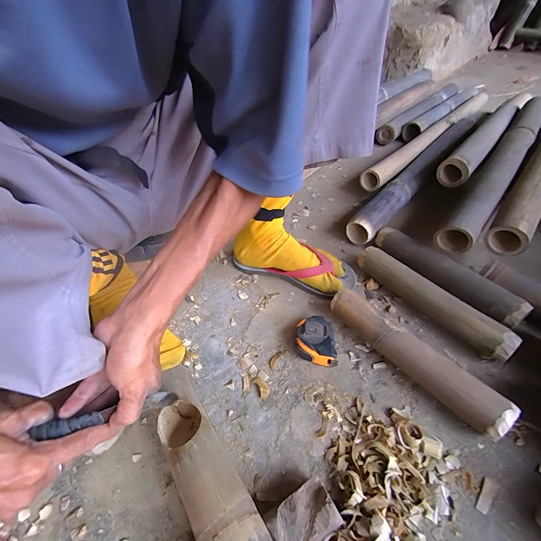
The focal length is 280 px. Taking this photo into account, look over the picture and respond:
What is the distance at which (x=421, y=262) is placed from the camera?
1.568ft

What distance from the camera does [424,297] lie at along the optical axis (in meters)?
0.434

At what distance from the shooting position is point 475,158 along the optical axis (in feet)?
2.408

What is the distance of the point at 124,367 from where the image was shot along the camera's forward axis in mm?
241

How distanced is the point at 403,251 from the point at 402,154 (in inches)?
13.96

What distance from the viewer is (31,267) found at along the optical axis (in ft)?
0.645

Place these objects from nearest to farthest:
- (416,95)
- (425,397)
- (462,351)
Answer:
(425,397) → (462,351) → (416,95)

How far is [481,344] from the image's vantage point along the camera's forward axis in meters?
0.386

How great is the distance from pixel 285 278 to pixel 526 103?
3.190ft

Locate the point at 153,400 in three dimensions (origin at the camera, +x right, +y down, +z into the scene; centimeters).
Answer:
(-12.1, 13.5, 29.4)

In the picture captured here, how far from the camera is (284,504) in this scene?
28.6cm

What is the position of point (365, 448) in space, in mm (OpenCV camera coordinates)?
(112, 210, 336)

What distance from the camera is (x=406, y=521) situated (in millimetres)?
286

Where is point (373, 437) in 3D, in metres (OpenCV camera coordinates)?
(0.125, 0.202, 0.345)

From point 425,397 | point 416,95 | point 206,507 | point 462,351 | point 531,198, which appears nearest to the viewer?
point 206,507

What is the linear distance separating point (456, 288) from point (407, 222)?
30.3cm

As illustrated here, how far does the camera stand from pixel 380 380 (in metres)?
0.396

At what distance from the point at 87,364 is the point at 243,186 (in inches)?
8.30

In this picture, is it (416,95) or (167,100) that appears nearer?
(167,100)

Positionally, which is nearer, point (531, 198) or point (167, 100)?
point (167, 100)

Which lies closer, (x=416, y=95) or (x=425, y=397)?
(x=425, y=397)

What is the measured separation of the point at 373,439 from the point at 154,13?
0.448m

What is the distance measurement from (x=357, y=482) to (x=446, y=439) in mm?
125
